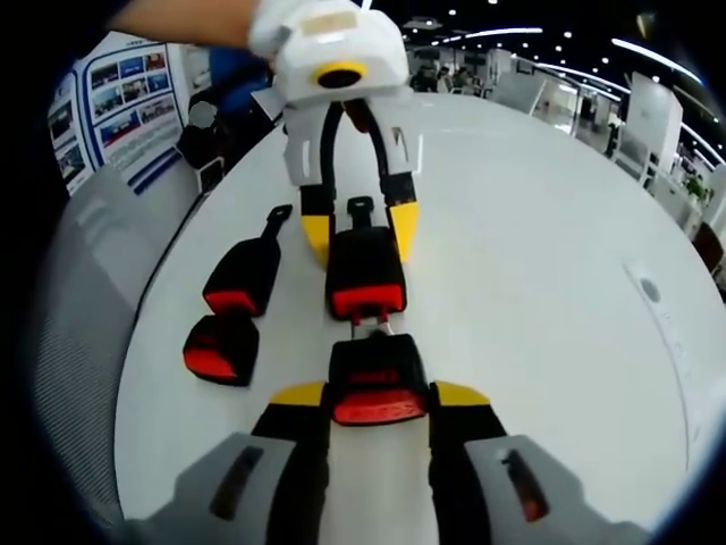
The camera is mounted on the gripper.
Report the depth value at point (447, 183).
a. 45.3 cm
b. 28.0 cm
b.

From the camera, how far is point (411, 351)?
a. 7.7 cm
b. 11.8 cm
c. 18.1 cm
b.

Estimate depth: point (224, 111).
a. 24.8 cm
b. 14.6 cm
c. 71.9 cm
d. 42.2 cm
c.

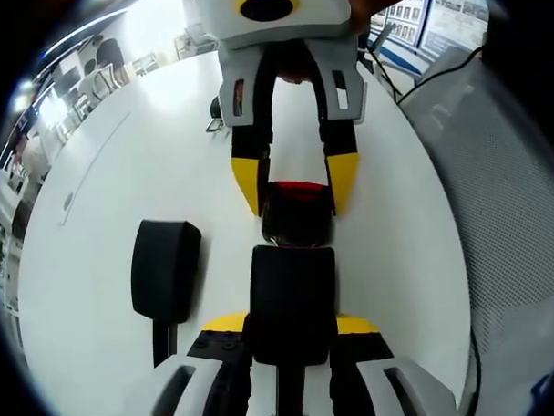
Report the depth value at point (446, 261).
a. 12.0 cm
b. 3.8 cm
c. 8.2 cm
d. 5.6 cm
a.

From the camera, how far is point (213, 255)?
a. 13.7 cm
b. 9.7 cm
a.

Estimate depth: point (249, 204).
a. 14.6 cm
b. 9.2 cm
c. 23.1 cm
a.

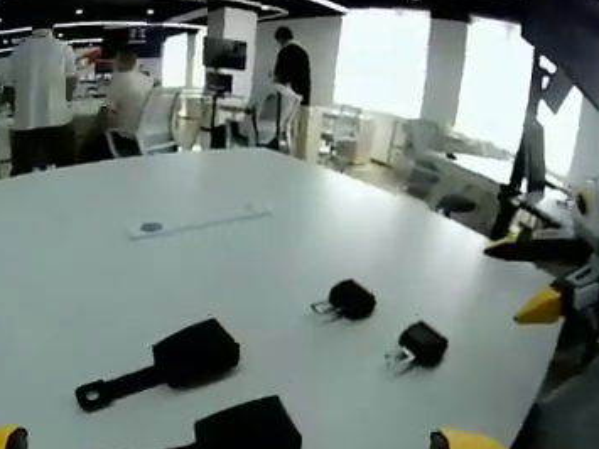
Report the depth value at point (201, 210).
a. 63.4 cm
b. 45.1 cm
c. 22.9 cm
d. 32.1 cm
a.

From the camera, how far is point (517, 281)?
a. 60.9 cm
b. 115.6 cm
a.

Estimate depth: point (12, 286).
a. 33.5 cm
b. 15.5 cm
a.

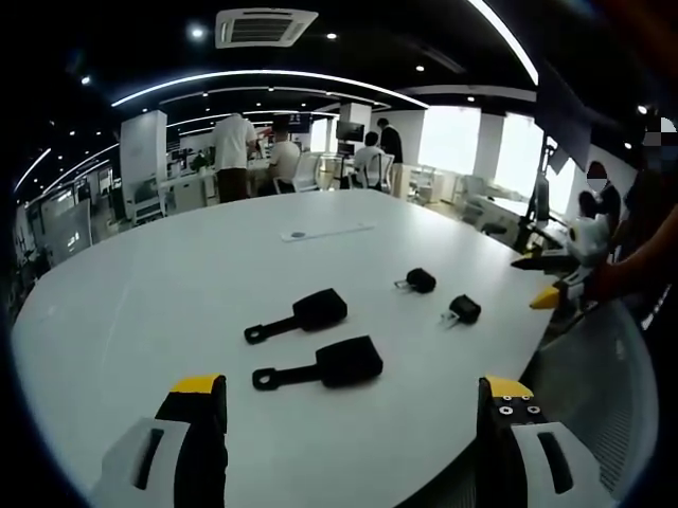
Report the depth value at point (335, 251).
a. 13.7 cm
b. 34.6 cm
c. 21.8 cm
d. 55.0 cm
d.

From the camera, how far is point (333, 94)?
a. 422.9 cm
b. 841.4 cm
c. 3330.0 cm
d. 1673.9 cm
a.

Estimate depth: point (521, 351).
a. 15.6 cm
b. 8.4 cm
c. 28.9 cm
d. 53.5 cm
c.

